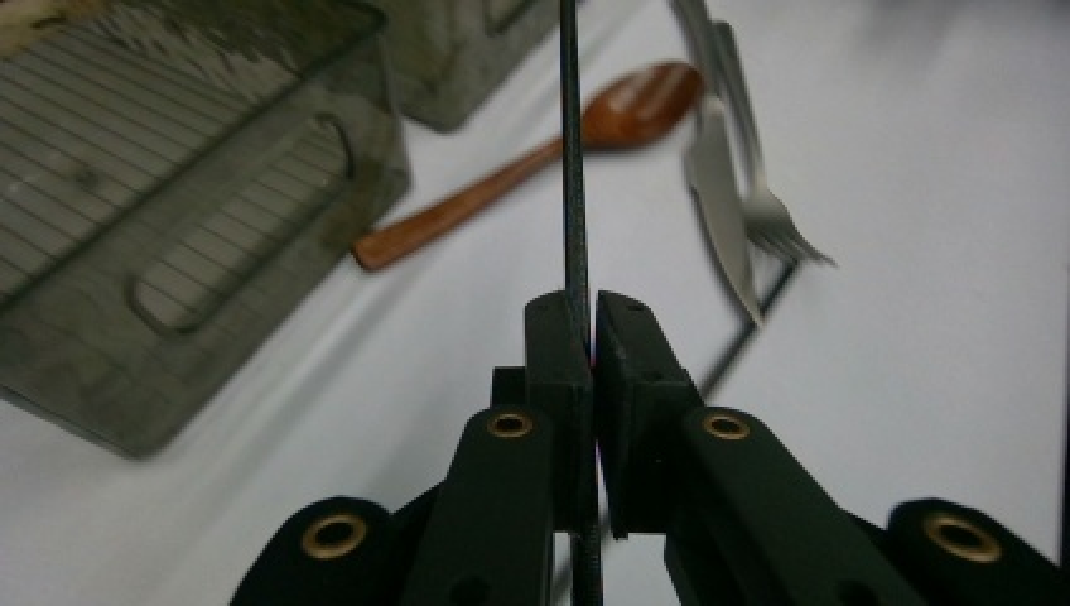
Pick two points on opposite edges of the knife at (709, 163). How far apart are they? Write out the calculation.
Physical size ≈ 2.1 cm
Opposite edges: (688, 168), (730, 160)
Size in the image = √((730 - 688)² + (168 - 160)²) = 43 px
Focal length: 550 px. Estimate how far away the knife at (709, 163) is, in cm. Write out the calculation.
Distance = focal length · physical size / size in the image = 550 · 2.1 / 43 = 26.9 cm
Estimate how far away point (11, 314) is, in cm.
12.6
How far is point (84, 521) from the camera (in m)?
0.18
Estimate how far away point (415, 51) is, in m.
0.23
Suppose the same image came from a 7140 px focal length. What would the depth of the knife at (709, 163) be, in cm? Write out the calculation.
Distance = focal length · physical size / size in the image = 7140 · 2.1 / 43 = 348.7 cm
